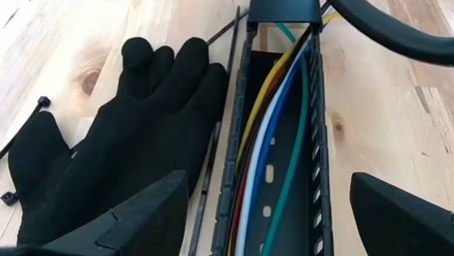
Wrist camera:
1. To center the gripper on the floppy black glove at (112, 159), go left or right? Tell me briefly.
Left!
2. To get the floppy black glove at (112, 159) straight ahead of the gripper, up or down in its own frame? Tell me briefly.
Go down.
